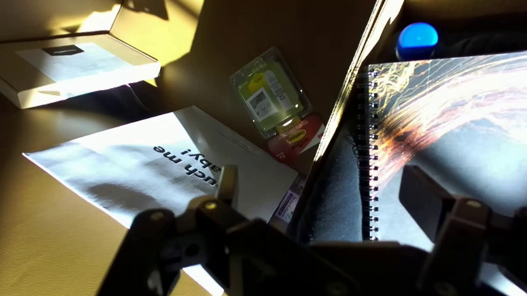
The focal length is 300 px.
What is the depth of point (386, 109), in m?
0.250
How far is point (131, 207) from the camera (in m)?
0.295
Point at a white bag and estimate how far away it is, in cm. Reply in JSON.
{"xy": [135, 160], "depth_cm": 36.0}
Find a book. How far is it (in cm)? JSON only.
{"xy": [448, 135], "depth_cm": 24.1}
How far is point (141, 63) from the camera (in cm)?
57.3
